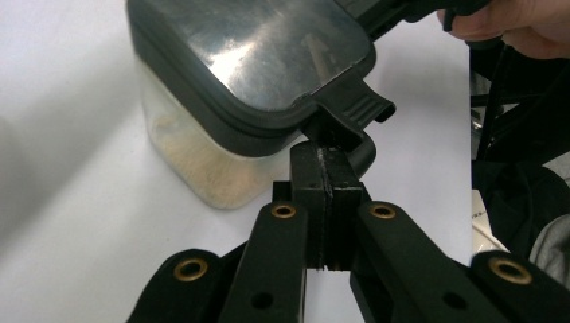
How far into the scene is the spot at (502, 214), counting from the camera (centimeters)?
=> 27cm
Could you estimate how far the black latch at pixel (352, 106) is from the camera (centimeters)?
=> 10cm
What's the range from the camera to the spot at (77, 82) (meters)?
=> 0.16m
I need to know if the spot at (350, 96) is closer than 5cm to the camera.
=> no
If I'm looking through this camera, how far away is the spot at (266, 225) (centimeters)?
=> 7cm
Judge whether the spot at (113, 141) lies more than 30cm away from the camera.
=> no
